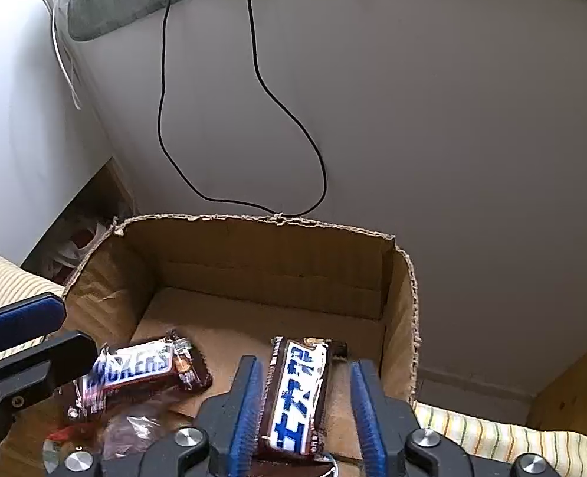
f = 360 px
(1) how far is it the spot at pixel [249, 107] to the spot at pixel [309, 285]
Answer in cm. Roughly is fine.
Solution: ~31cm
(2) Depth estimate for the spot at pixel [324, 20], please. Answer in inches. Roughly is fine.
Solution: ~12in
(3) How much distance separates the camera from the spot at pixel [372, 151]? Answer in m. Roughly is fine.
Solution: ~0.41m
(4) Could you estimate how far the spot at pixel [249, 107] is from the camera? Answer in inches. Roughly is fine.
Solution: ~17in
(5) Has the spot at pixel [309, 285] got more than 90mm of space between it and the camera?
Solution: yes
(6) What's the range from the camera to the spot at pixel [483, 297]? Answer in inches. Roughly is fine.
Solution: ~20in
